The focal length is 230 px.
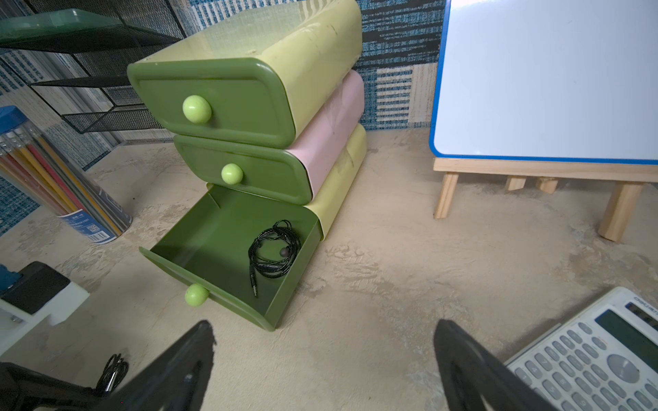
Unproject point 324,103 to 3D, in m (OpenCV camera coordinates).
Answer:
(-0.001, -0.102, 0.254)

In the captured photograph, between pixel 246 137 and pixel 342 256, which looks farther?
pixel 342 256

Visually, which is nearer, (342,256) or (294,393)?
(294,393)

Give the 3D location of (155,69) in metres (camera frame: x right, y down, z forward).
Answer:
(-0.164, -0.121, 0.223)

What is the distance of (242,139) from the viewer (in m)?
0.24

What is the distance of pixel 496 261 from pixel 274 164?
0.28 meters

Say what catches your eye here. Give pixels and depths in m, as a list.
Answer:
- calculator (587,356): 0.197 m

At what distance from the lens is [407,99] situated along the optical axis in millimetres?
498

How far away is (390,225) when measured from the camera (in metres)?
0.34

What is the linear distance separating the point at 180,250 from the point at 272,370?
0.711 ft

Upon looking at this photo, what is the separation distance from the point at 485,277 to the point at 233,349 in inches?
11.78

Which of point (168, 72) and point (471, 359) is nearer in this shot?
point (471, 359)

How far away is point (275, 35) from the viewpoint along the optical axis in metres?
0.21

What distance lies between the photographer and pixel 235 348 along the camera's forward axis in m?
0.26

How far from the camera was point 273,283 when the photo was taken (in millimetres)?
304

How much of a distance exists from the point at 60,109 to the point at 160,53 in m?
0.59

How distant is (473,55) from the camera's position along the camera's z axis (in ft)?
0.80

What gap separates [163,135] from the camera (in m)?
0.66
